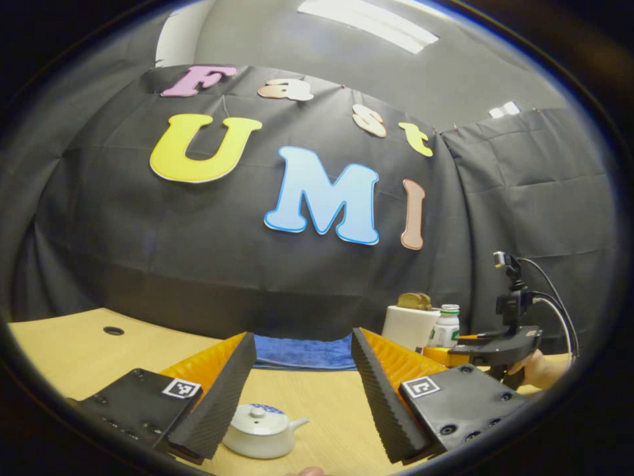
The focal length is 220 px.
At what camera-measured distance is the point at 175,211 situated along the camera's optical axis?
0.485m

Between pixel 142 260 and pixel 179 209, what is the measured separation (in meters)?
0.195

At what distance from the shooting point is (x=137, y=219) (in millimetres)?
432

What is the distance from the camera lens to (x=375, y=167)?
0.777 meters

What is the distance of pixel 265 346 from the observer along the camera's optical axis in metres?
0.463

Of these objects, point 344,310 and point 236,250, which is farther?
point 344,310

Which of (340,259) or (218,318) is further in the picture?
(340,259)

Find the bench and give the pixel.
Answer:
[74, 350]

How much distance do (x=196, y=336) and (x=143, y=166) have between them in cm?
61.0

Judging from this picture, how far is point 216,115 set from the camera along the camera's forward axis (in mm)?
584

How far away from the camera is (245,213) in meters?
0.563

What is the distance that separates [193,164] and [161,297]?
0.455 metres

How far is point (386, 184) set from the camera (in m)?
0.778

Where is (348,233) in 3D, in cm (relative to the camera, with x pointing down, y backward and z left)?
(-1.8, -66.0, -9.9)

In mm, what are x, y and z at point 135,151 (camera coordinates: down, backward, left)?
(-334, -438, 583)

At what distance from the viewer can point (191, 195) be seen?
20.06 inches

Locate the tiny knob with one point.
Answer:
[255, 413]

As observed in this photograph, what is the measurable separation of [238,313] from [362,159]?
746 mm

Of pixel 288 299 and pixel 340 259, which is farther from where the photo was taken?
pixel 340 259
